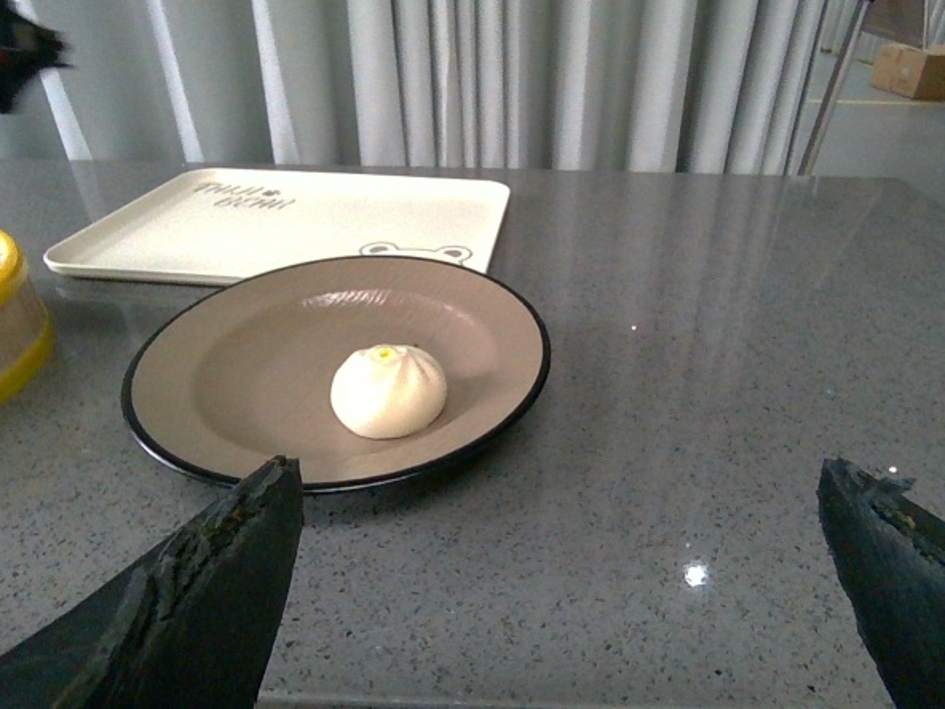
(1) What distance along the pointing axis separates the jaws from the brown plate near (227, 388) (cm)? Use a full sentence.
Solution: The brown plate near (227, 388) lies ahead of the gripper tips, along the gripper axis, by 21.3 centimeters.
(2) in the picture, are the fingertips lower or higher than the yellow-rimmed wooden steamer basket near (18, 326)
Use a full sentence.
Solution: In the picture, the fingertips appear lower than the yellow-rimmed wooden steamer basket near (18, 326).
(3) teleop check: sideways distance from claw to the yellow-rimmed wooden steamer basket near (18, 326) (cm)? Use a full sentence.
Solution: The arm's lateral step to align the jaws with the yellow-rimmed wooden steamer basket near (18, 326) is 30.5 centimeters to the left.
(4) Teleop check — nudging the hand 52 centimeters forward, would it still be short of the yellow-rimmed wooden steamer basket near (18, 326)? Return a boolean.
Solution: false
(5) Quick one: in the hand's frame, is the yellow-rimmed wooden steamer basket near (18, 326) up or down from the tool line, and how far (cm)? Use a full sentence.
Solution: For the arm to point straight at the yellow-rimmed wooden steamer basket near (18, 326), its up/down shift in the tool frame is 12.2 centimeters down.
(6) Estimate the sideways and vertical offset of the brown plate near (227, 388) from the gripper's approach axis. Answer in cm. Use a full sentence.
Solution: The alignment correction needed for the brown plate near (227, 388) in the gripper's own frame is 15.8 centimeters to the left and 13.3 centimeters down.
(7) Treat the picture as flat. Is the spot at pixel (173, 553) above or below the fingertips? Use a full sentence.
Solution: The spot at pixel (173, 553) appears below the fingertips in the picture.
